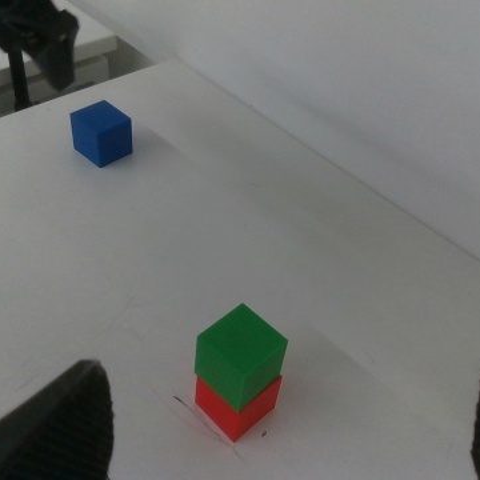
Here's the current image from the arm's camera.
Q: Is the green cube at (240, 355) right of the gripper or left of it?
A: left
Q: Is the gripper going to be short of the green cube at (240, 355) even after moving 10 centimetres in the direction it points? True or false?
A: True
